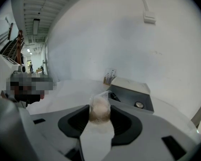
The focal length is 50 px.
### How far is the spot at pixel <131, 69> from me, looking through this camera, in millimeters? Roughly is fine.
365 mm

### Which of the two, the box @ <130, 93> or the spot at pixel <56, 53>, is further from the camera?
The spot at pixel <56, 53>

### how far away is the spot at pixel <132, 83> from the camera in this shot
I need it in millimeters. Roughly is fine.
340 mm

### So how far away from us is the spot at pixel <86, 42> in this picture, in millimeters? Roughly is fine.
491 mm

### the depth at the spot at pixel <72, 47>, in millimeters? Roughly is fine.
616 mm

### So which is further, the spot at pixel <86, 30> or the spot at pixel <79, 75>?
The spot at pixel <79, 75>

